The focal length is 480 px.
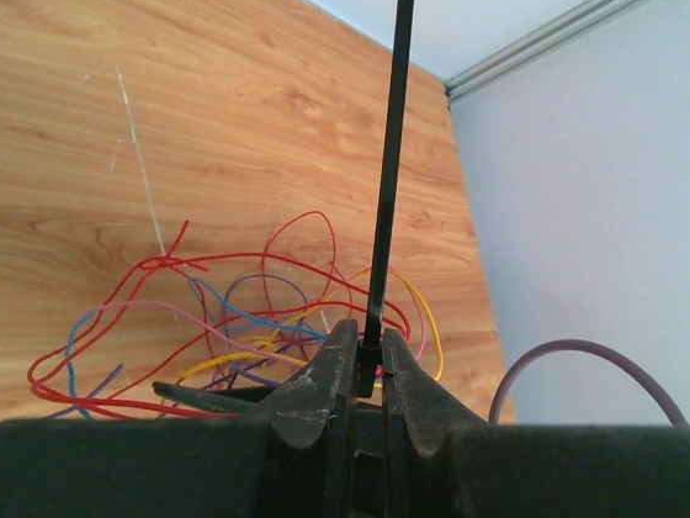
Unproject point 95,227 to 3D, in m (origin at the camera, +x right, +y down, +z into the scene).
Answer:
(-0.182, -0.023, 0.361)

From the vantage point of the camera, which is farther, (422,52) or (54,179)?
(422,52)

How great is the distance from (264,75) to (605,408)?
0.673 meters

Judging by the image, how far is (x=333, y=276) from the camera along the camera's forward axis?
1.696 ft

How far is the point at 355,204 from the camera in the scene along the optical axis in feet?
1.933

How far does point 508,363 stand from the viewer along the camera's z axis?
81.5cm

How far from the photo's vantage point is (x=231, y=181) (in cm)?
46.2

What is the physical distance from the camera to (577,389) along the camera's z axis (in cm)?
73.8

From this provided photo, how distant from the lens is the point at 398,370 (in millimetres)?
103

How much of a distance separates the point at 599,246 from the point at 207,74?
0.607 m

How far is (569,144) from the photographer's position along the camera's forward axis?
2.516 feet

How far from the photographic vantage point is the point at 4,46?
1.153 ft

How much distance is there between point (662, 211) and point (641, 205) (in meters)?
0.030

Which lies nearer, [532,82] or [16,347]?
[16,347]

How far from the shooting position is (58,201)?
1.141ft

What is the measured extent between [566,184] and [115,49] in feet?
2.159

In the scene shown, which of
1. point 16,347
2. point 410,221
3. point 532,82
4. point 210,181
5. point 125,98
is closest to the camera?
point 16,347

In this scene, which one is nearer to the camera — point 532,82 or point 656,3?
point 656,3

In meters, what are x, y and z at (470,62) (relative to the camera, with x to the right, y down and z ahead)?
(0.225, -0.352, 0.861)

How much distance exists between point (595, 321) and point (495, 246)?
210mm

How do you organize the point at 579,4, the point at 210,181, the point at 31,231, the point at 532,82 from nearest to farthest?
the point at 31,231 < the point at 210,181 < the point at 579,4 < the point at 532,82

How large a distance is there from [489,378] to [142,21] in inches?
24.41

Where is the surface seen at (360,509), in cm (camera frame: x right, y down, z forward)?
(0.6, 9.8, 18.4)
